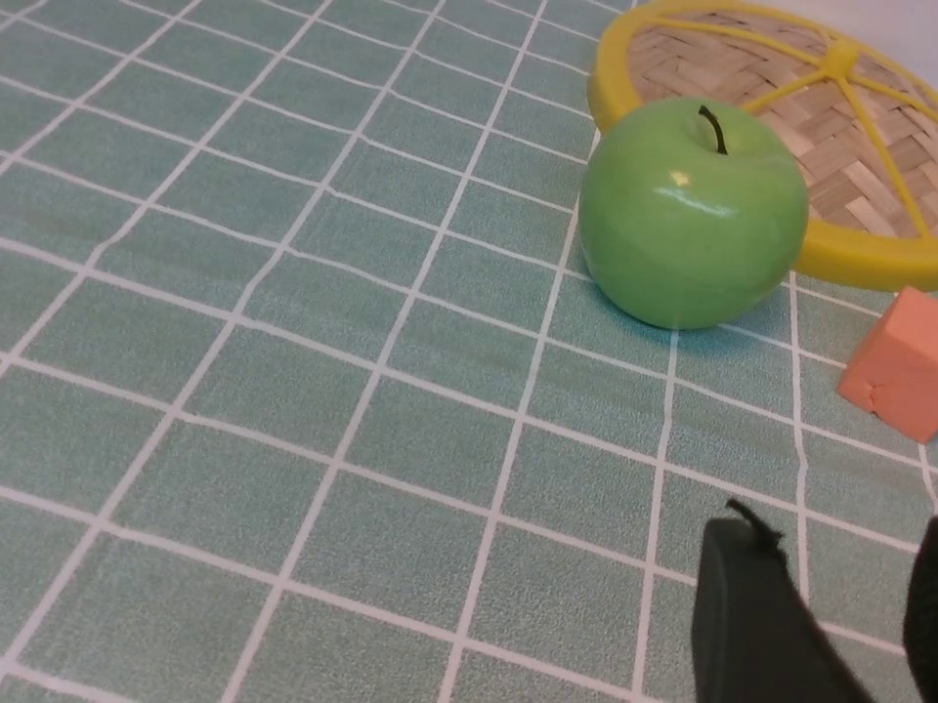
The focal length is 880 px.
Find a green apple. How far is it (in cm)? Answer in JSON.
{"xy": [695, 198], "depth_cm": 28.4}
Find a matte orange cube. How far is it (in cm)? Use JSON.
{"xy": [912, 374], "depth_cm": 30.9}
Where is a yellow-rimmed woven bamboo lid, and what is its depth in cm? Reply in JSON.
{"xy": [904, 169], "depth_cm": 40.6}
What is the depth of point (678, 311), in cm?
30.8
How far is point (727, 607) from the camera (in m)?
0.088
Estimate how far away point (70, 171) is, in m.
0.308
